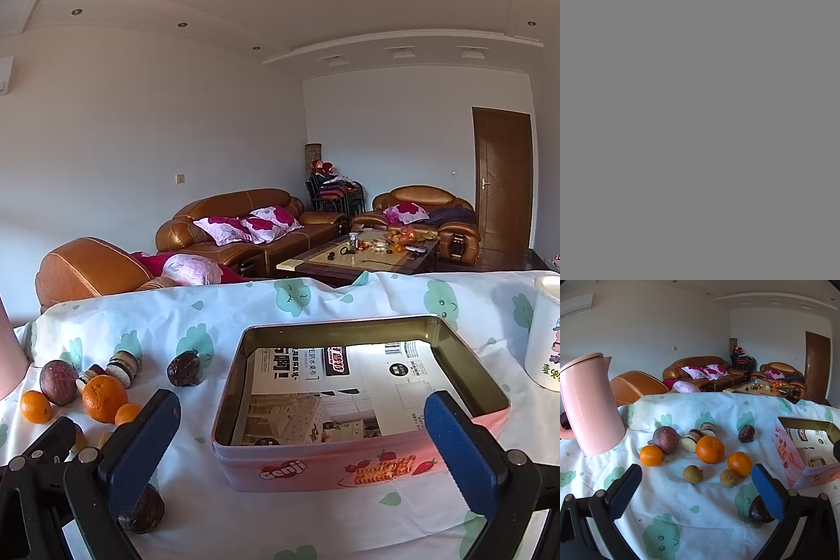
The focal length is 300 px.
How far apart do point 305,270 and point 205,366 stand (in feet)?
4.605

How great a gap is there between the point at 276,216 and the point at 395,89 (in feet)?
9.331

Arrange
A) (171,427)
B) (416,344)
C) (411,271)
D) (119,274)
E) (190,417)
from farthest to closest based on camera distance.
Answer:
(411,271) → (119,274) → (416,344) → (190,417) → (171,427)

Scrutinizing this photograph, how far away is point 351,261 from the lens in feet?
5.724

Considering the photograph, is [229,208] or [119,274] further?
[229,208]

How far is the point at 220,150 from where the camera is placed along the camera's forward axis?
313.3 cm

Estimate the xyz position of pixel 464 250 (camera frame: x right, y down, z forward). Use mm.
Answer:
(2039, -372, 2824)

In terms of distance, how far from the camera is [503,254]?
3275 mm

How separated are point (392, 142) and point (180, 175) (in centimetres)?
301.5

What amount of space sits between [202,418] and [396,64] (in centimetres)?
492.8

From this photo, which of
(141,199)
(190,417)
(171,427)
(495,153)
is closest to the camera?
(171,427)

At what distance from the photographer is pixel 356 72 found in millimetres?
3718

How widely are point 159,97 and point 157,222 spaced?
1.299 meters

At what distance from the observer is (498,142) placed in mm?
2988

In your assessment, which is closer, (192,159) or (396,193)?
(192,159)

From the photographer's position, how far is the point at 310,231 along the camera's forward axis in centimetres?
310.8

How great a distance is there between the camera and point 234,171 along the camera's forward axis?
335.4 cm

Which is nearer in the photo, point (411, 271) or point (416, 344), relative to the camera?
point (416, 344)

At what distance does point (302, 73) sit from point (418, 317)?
16.312ft

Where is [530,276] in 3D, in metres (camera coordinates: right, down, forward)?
(0.362, -0.016, 0.315)

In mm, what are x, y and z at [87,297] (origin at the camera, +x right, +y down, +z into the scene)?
(-814, 54, 1052)

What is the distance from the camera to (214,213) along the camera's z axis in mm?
2804

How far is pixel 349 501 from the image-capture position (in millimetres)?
145
